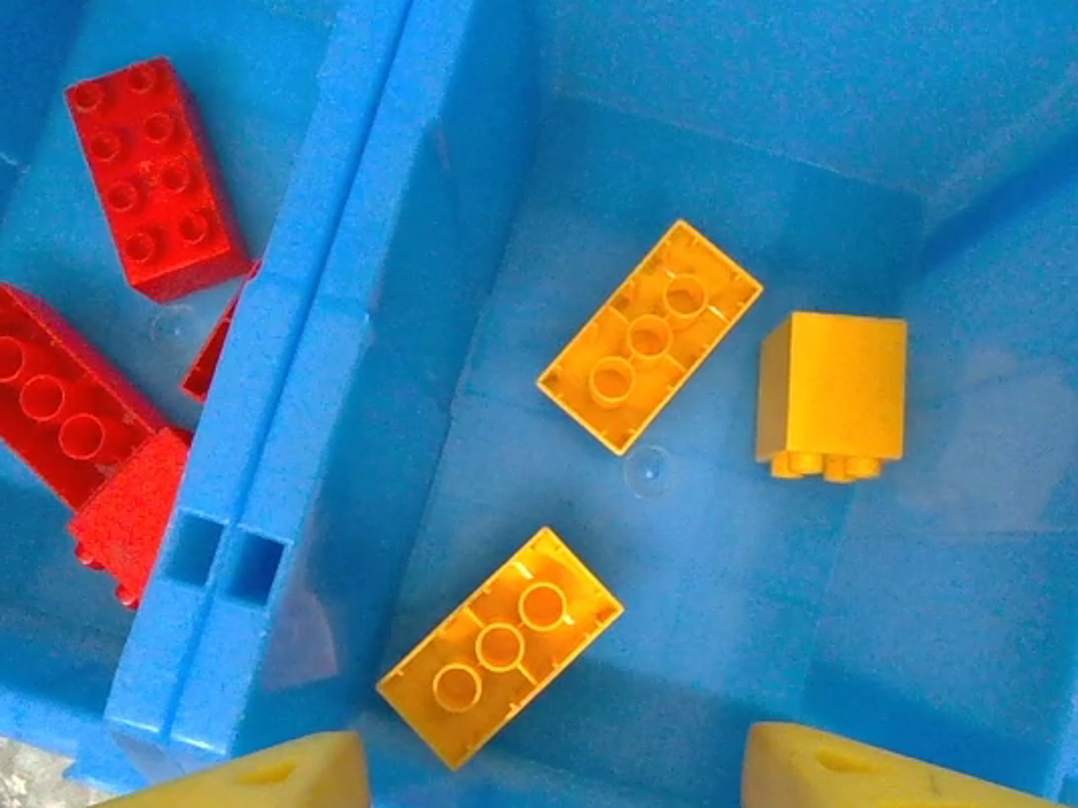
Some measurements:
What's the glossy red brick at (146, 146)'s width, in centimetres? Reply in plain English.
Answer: From the image, the width of the glossy red brick at (146, 146) is estimated at 3.3 centimetres.
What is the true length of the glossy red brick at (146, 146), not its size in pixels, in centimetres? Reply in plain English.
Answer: The span of the glossy red brick at (146, 146) along its longest direction is 6.7 centimetres.
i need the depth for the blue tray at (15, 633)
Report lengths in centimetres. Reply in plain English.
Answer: In this image, the depth of the blue tray at (15, 633) is roughly 22.3 centimetres.
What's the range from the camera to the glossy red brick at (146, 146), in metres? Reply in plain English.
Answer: From the lens, the glossy red brick at (146, 146) is about 0.230 metres away.
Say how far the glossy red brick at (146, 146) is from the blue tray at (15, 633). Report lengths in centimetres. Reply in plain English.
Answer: The straight-line distance between the glossy red brick at (146, 146) and the blue tray at (15, 633) is 14.6 centimetres.
